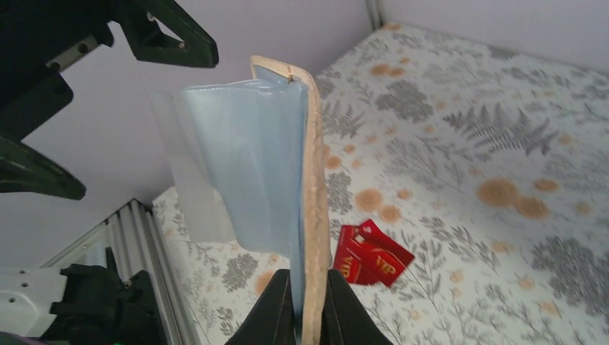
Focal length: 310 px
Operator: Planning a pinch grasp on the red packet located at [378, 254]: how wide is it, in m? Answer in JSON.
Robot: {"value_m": 0.055}
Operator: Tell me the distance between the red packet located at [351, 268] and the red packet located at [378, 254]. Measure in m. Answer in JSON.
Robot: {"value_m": 0.041}
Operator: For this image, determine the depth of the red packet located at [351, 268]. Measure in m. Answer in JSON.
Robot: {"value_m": 0.416}
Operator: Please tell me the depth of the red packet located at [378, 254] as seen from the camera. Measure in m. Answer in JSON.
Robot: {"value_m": 0.413}
